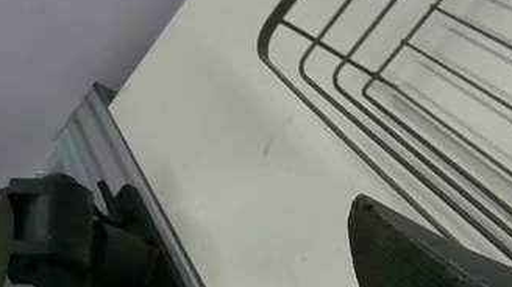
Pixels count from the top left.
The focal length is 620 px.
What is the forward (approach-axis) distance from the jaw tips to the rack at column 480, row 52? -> 21.1 cm
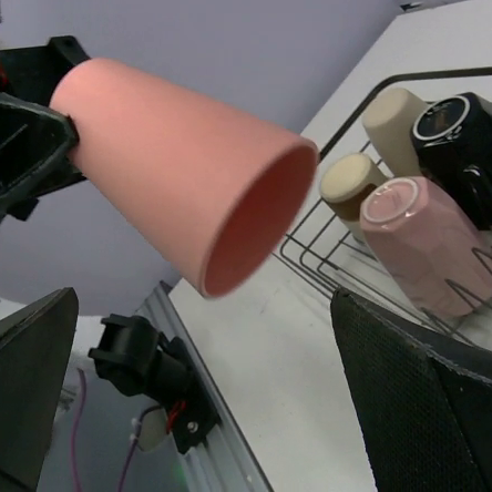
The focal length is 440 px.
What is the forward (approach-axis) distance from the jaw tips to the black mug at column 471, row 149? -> 18.7 cm
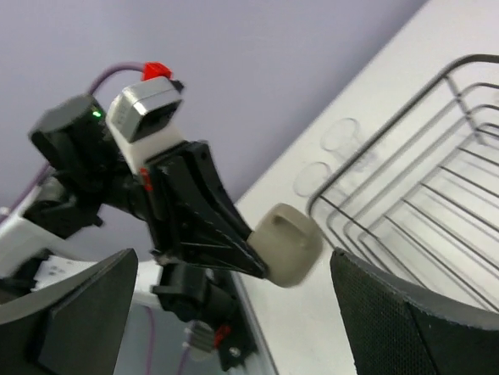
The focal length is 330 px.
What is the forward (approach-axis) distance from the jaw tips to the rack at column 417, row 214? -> 18.5 cm
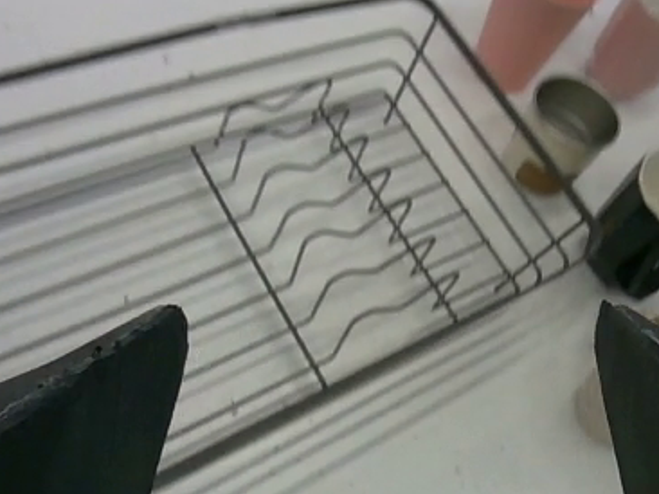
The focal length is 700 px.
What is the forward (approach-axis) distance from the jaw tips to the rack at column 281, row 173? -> 32.7 cm
